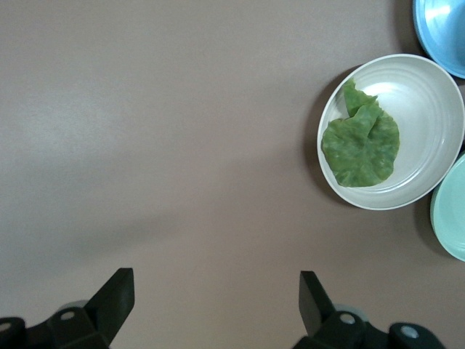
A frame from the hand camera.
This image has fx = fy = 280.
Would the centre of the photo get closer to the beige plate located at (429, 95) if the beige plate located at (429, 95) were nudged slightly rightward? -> no
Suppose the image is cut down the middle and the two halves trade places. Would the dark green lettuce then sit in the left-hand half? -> yes
